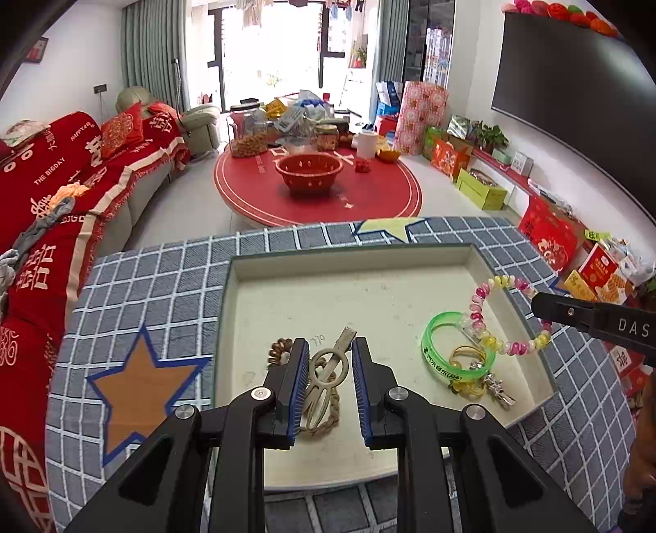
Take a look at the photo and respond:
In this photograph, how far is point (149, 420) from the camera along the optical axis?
155 mm

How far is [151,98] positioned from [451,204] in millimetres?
3058

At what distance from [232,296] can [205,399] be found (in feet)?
0.340

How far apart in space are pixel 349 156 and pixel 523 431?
0.960 meters

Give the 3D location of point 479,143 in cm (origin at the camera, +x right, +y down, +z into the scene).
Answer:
(135.7, -125.7, 178.0)

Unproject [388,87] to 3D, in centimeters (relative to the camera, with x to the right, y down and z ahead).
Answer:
(65.0, -219.0, 219.3)

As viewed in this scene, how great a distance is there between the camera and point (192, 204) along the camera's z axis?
1.444 meters

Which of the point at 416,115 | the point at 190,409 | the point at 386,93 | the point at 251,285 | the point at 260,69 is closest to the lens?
the point at 190,409

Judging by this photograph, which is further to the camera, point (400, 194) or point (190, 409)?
point (400, 194)

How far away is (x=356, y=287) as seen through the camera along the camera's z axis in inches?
10.57

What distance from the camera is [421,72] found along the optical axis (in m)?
1.974

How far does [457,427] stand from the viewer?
0.060 metres

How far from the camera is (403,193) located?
0.685 m

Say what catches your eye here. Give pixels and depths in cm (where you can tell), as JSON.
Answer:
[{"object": "green bangle", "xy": [431, 351]}, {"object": "brown braided bracelet", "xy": [333, 416]}, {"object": "red round rug", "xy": [320, 193], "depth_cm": 64.2}, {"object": "hair tie", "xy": [480, 324]}, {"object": "red sofa", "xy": [45, 193]}, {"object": "beige metal hair clip", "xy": [328, 371], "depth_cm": 12.0}]

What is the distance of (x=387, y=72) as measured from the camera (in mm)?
2280

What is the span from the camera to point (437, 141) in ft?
6.255

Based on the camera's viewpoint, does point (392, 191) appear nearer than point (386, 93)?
Yes

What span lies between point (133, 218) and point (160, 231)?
0.216 metres
